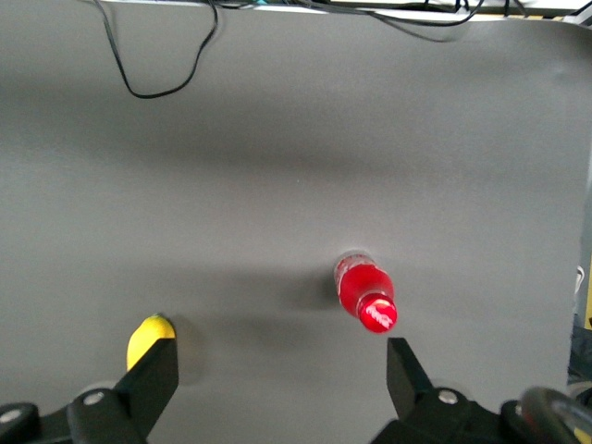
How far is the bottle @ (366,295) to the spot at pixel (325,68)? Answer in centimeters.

I get 29.1cm.

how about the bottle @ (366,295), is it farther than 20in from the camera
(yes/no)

No

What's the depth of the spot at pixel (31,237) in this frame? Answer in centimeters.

44.6cm.

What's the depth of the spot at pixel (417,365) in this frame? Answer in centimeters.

11.1cm.

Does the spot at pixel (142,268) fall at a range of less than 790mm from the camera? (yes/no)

Yes

